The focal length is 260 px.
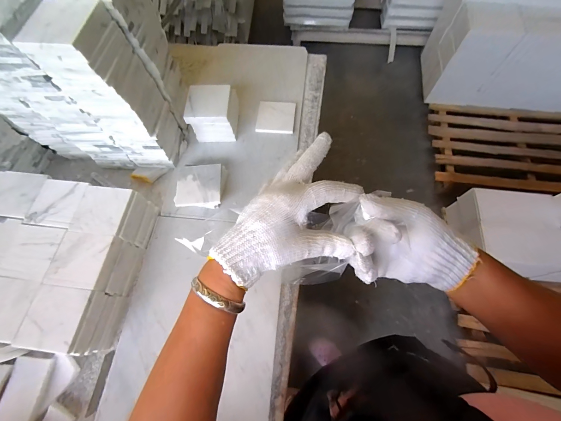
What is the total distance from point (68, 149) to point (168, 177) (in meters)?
0.25

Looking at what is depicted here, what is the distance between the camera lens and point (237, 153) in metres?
0.66

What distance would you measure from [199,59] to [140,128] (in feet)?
1.33

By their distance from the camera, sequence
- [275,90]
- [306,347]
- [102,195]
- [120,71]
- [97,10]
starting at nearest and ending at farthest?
1. [97,10]
2. [120,71]
3. [102,195]
4. [275,90]
5. [306,347]

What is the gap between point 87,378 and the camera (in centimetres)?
47.9

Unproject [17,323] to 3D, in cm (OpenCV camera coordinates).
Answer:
(-43.6, 18.7, 42.8)

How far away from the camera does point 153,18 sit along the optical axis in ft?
1.61

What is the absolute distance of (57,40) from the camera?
14.31 inches

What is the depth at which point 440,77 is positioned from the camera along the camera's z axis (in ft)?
4.93

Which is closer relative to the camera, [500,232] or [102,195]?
[102,195]

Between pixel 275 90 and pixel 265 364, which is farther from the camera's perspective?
pixel 275 90

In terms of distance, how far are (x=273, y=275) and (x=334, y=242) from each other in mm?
299

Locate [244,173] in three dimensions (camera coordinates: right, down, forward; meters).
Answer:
(-0.088, -0.092, 0.638)

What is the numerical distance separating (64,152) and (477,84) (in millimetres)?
1950

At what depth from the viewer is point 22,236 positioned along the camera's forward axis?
1.588 feet

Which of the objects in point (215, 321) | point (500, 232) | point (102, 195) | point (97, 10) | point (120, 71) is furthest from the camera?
point (500, 232)

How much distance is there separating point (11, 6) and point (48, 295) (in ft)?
1.47

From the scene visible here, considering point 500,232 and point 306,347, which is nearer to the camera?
point 306,347

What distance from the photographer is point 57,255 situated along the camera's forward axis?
1.568 ft

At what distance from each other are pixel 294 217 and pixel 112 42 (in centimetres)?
43.5

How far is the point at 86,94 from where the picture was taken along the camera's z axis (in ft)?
1.45

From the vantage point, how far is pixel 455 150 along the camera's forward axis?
1620 millimetres

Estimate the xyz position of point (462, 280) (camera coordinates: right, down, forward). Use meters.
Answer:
(0.190, 0.073, 0.269)
